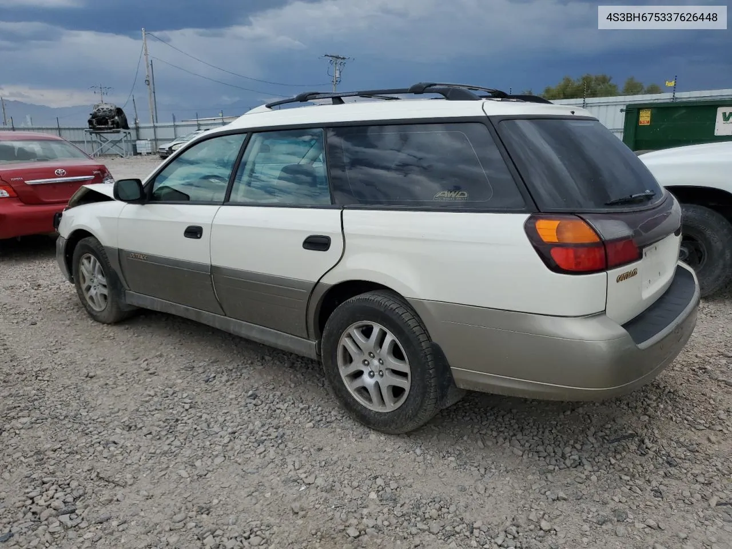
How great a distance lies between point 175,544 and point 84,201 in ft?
11.9

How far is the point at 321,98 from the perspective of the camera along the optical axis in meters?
3.65

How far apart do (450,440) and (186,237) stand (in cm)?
218

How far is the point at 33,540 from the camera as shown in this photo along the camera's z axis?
7.95ft

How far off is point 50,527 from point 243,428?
1.05 meters

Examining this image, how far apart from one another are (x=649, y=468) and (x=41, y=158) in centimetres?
819

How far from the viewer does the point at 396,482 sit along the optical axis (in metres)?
2.77

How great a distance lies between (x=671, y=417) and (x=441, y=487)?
1483mm

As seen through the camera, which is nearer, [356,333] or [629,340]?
[629,340]

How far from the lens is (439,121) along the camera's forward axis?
2.85m

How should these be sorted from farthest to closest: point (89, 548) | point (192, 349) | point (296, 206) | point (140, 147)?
point (140, 147), point (192, 349), point (296, 206), point (89, 548)

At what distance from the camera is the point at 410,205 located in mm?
2852

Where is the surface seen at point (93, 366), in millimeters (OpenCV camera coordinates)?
(-1954, 662, 4125)

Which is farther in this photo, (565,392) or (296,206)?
(296,206)

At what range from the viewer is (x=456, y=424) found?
3254 mm

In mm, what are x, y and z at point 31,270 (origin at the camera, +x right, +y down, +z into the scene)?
(-4086, -52, 7020)

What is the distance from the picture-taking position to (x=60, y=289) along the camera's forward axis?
6.13 metres

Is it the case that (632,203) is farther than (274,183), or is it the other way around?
(274,183)

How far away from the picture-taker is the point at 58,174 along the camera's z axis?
741 cm

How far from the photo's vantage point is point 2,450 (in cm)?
307

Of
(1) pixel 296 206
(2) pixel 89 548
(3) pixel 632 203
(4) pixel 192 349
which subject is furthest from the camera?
(4) pixel 192 349

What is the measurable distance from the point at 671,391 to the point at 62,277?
623 centimetres

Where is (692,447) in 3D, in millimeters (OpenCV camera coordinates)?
(1689, 894, 2973)
